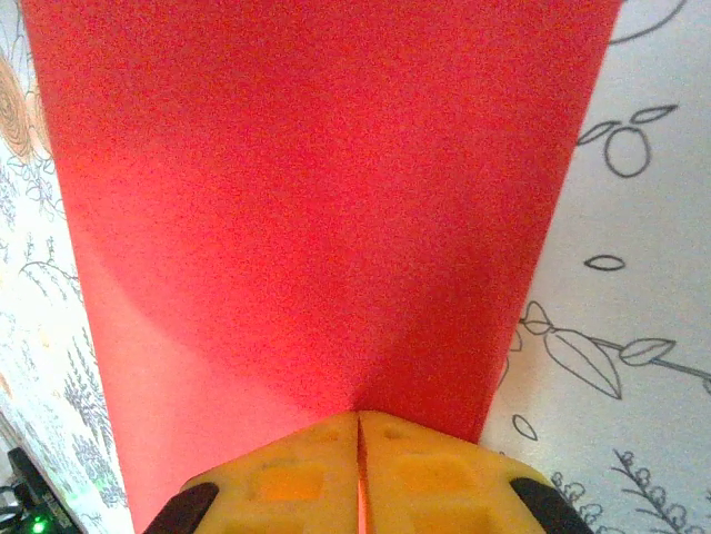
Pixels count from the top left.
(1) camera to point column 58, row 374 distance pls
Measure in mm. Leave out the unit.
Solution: 241
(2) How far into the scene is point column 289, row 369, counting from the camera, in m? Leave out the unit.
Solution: 0.100
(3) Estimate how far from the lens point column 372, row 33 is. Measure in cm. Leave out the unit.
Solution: 6.1
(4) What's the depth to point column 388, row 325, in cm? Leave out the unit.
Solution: 7.8
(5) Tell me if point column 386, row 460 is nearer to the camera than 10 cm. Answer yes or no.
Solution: Yes
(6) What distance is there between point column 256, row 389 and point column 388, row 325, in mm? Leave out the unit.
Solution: 51
